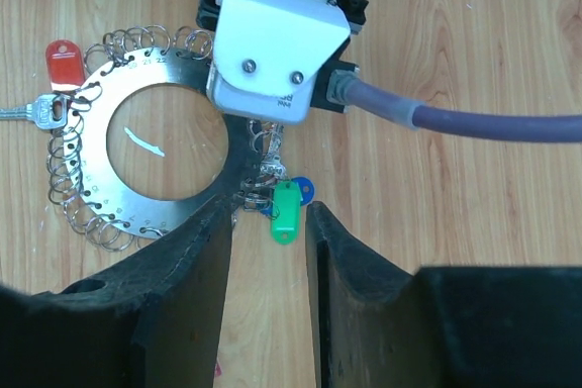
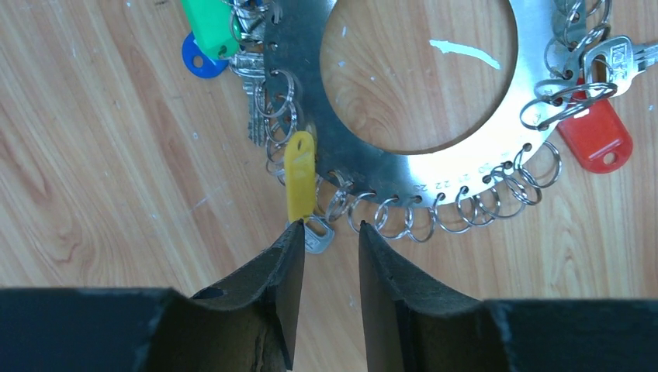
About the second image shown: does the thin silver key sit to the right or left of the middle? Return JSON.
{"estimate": "right"}
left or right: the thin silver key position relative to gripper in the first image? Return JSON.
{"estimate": "left"}
